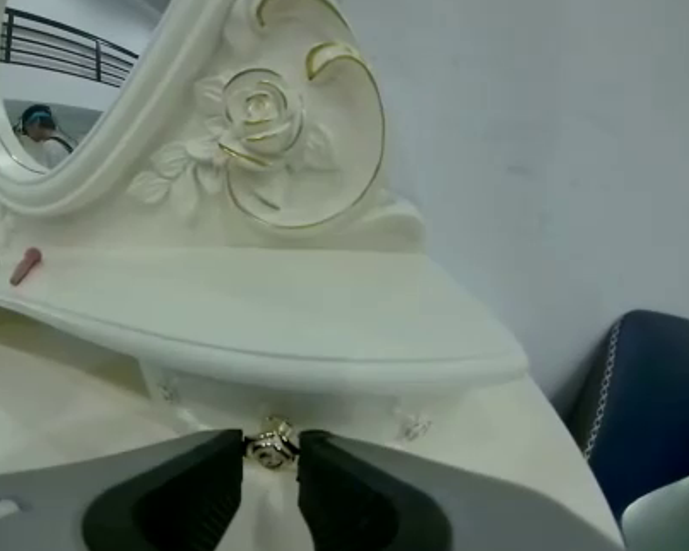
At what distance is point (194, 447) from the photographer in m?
0.07

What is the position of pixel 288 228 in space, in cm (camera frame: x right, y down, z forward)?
(-4.1, -3.6, 18.9)

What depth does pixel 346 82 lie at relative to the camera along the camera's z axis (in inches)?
6.11

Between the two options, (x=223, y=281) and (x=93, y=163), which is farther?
(x=93, y=163)

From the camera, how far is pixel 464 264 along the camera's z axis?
9.15 inches

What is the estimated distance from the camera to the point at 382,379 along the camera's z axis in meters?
0.08

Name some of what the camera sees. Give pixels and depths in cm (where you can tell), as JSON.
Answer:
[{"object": "little metal knob", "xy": [272, 444]}, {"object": "raised shelf", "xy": [236, 315], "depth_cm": 9.6}]

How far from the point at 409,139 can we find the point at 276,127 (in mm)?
100

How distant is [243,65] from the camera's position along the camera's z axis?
0.486 ft

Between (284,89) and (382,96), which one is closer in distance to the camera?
(284,89)

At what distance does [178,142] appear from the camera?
0.17 m

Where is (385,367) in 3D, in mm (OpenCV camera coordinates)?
(13, 28, 79)

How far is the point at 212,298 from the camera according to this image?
109 millimetres

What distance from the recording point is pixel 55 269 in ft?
0.45

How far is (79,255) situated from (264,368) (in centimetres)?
26.7

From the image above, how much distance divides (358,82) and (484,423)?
0.805ft

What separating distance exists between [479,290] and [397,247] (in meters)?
0.10

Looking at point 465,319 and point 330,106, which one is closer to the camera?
point 465,319
